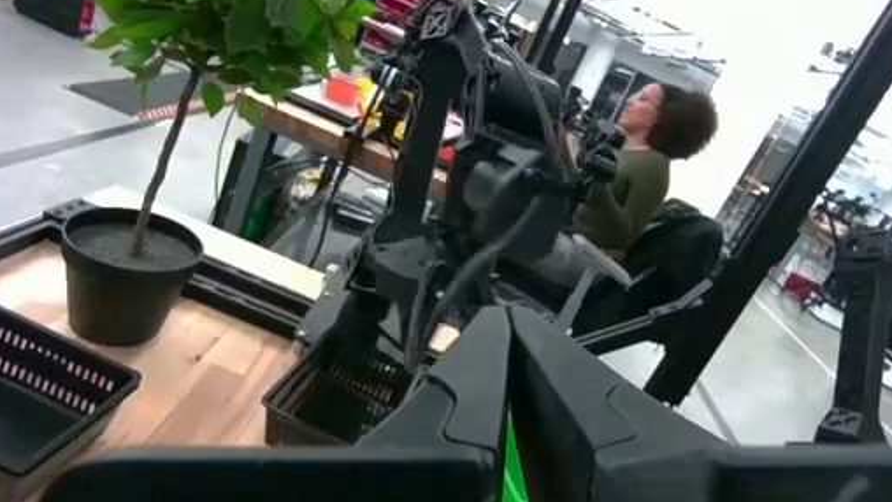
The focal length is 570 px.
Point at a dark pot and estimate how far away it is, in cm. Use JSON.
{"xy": [122, 286], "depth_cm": 49.7}
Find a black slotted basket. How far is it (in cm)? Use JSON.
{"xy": [13, 395], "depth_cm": 44.3}
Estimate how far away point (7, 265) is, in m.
0.575
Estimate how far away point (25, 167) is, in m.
2.482
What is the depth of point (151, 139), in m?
3.299
